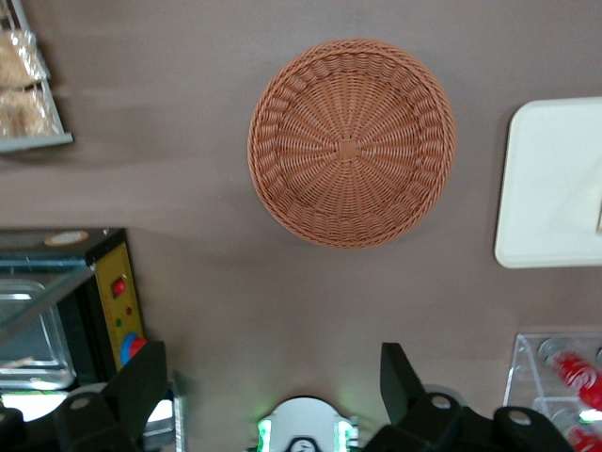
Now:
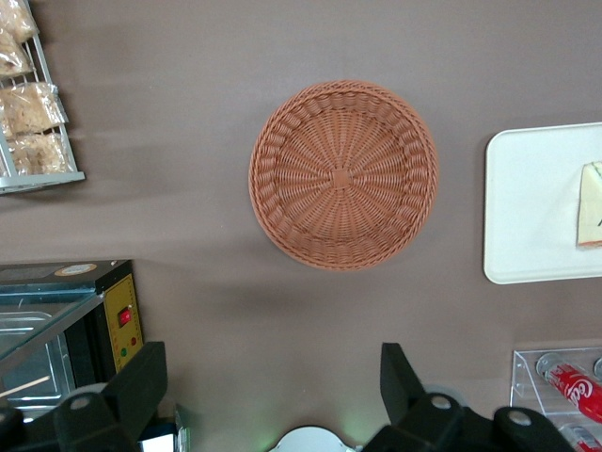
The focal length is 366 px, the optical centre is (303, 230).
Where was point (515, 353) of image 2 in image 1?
[519, 336]
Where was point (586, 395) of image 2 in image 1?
[589, 384]
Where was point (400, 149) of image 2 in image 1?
[414, 119]
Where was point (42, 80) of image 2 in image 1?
[18, 28]
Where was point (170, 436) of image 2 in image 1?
[168, 401]
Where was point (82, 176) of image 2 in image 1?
[69, 138]
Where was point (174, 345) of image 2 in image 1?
[170, 314]
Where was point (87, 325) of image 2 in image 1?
[79, 297]
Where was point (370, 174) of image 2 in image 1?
[380, 146]
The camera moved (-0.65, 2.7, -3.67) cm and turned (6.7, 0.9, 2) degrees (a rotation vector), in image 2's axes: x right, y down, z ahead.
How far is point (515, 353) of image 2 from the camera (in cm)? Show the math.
Same point in image 1: (519, 336)
Lens distortion: small
With the camera's turn undone = (519, 336) rotated by (-6.7, -0.9, -2) degrees = (524, 375)
Shift in y = 375 − 353 = 22 px
Pixels from centre = 375 − 230 = 145 px
Depth = (focal length × move down − pixels from centre × move ahead) / shift = (366 × 2.7 − 145 × (-3.67)) / 22 = (988.2 − (-532.15)) / 22 = 1520.35 / 22 = 69.1 cm
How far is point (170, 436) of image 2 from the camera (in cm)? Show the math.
Same point in image 1: (168, 401)
Lens distortion: small
With the camera's turn undone = (168, 401) rotated by (-6.7, -0.9, -2) degrees = (159, 463)
Shift in y = 463 − 436 = 27 px
Pixels from centre = 463 − 230 = 233 px
Depth = (focal length × move down − pixels from centre × move ahead) / shift = (366 × 2.7 − 233 × (-3.67)) / 27 = (988.2 − (-855.11)) / 27 = 1843.31 / 27 = 68.3 cm
